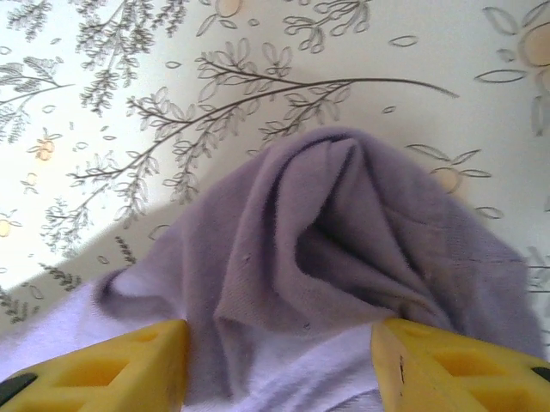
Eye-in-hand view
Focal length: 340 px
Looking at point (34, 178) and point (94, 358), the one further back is point (34, 178).
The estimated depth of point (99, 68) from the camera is 12.9 cm.
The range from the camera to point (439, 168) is 9.4 cm.
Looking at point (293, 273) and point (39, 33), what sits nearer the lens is point (293, 273).
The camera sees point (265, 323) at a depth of 9.4 cm.
